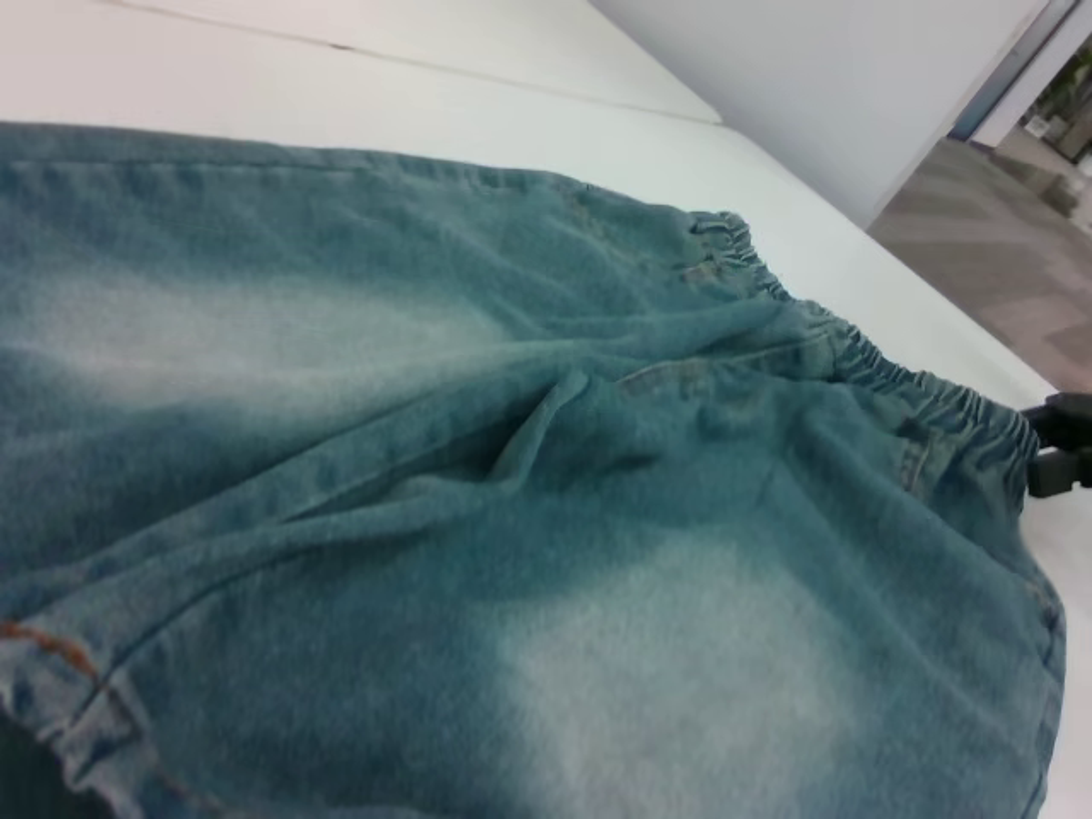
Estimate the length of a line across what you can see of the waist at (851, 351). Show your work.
Actual size ≈ 19.9 cm
Edge pixels: (712, 254), (1026, 474)
Apparent size = √((1026 - 712)² + (474 - 254)²) = 383 px
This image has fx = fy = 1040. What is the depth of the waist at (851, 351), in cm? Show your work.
Distance from the camera = focal length · actual size / apparent size = 1040 · 19.9 / 383 = 54.0 cm
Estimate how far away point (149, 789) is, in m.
0.193
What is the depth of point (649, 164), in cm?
71.2
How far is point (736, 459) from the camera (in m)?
0.423
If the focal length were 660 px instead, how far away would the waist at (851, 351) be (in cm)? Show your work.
Distance from the camera = focal length · actual size / apparent size = 660 · 19.9 / 383 = 34.3 cm
